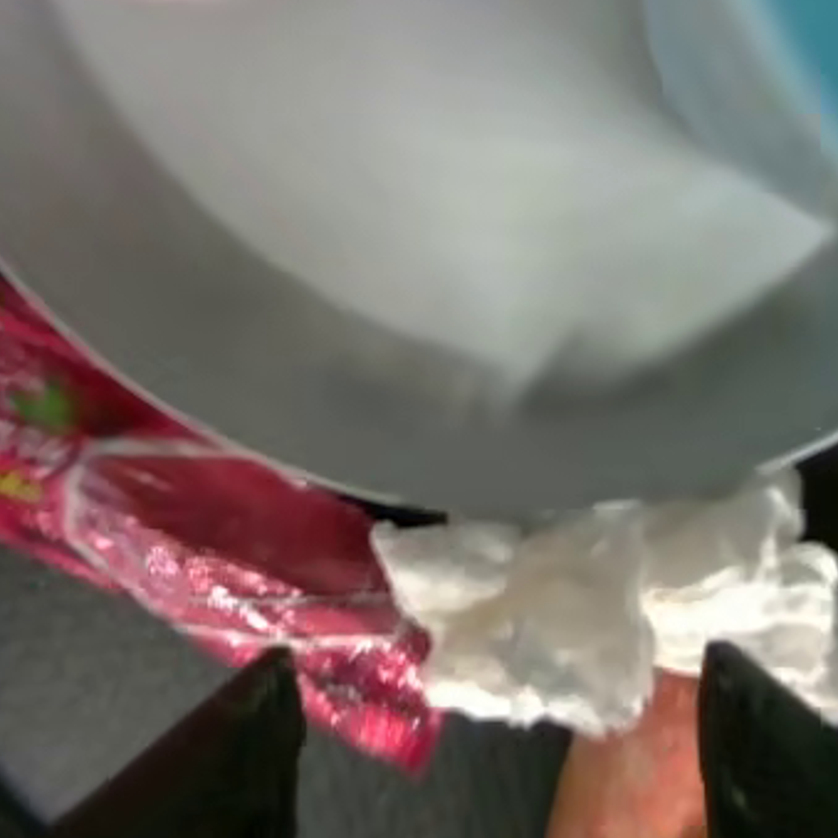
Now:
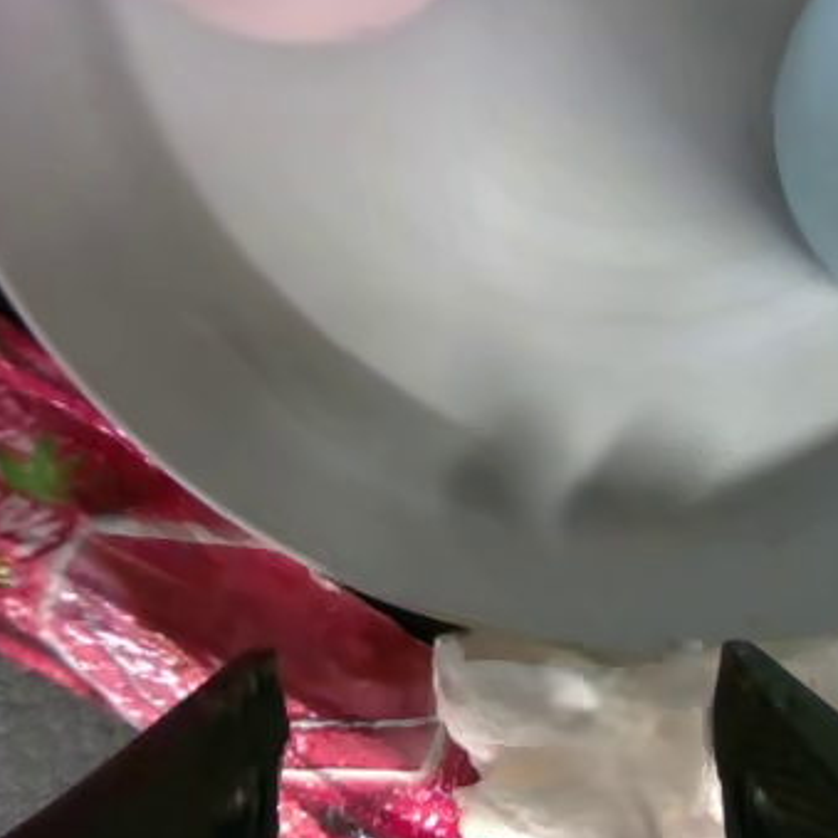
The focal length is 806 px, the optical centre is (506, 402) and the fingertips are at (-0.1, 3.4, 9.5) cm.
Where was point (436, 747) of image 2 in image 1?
[400, 615]
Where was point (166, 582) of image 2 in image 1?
[162, 490]
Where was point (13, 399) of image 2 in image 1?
[20, 347]
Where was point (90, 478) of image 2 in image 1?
[89, 408]
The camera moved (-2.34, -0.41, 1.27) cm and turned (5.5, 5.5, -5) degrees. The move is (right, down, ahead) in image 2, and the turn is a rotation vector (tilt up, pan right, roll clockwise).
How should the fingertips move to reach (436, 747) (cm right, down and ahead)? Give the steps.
Same point in image 1: (400, 615)
Lens distortion: small
Corrected for the turn = (400, 615) rotated by (-5.5, -5.5, 5) degrees = (293, 691)
Disparity in x = 293 - 436 = -143 px
Pixels from centre = 293 - 506 = -213 px
Depth = (focal length · move right - pixels from centre · move ahead) / disparity = (806 · (-2.34) - (-213) · 1.27) / (-143) = (-1886.04 - (-270.51)) / (-143) = -1615.53 / (-143) = 11.3 cm
Right of the camera = (x - centre x) · depth / focal length = (436 - 506) · 11.3 / 806 = -1.0 cm
Down from the camera = (y - centre y) · depth / focal length = (747 - 402) · 11.3 / 806 = 4.8 cm
Offset = (right, down, depth) - fingertips = (-1.0, 4.8, 11.3) - (-0.1, 3.4, 9.5) = (-0.9, 1.4, 1.8) cm
Between the fingers? no
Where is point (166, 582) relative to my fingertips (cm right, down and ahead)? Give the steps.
Same point in image 1: (162, 490)
Lens distortion: small
Corrected for the turn = (162, 490) rotated by (-5.5, -5.5, 5) degrees = (50, 540)
Disparity in x = 50 - 166 = -116 px
Pixels from centre = 50 - 506 = -456 px
Depth = (focal length · move right - pixels from centre · move ahead) / disparity = (806 · (-2.34) - (-456) · 1.27) / (-116) = (-1886.04 - (-579.12)) / (-116) = -1306.92 / (-116) = 11.3 cm
Right of the camera = (x - centre x) · depth / focal length = (166 - 506) · 11.3 / 806 = -4.8 cm
Down from the camera = (y - centre y) · depth / focal length = (582 - 402) · 11.3 / 806 = 2.5 cm
Offset = (right, down, depth) - fingertips = (-4.8, 2.5, 11.3) - (-0.1, 3.4, 9.5) = (-4.7, -0.9, 1.8) cm
Between the fingers? no
